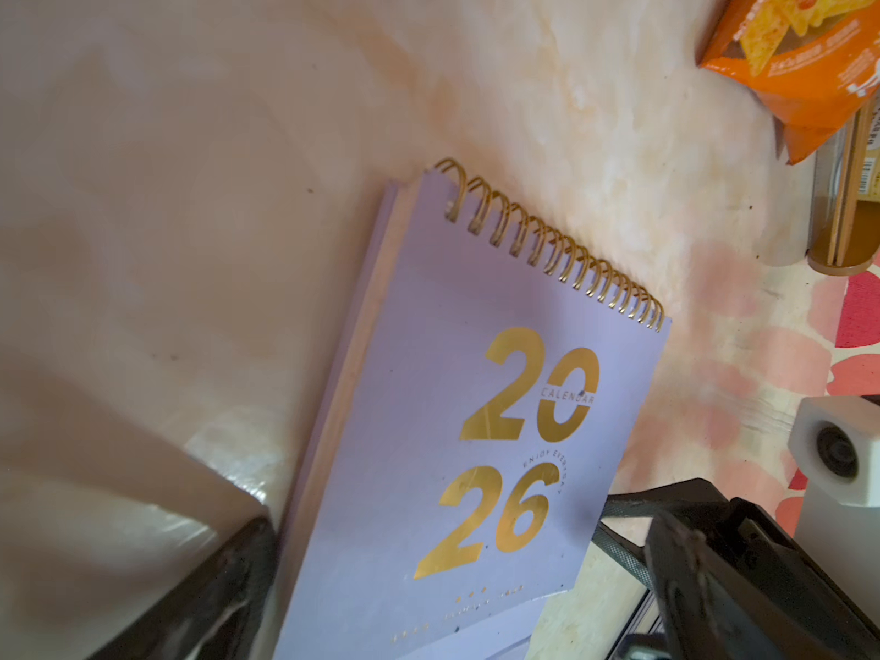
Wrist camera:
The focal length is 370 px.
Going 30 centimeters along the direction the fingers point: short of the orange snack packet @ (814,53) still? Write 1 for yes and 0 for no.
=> 0
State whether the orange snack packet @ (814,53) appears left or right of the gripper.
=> Looks like right.
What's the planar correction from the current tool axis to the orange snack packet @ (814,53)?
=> Move the gripper 14.9 centimeters to the right and 11.2 centimeters up.
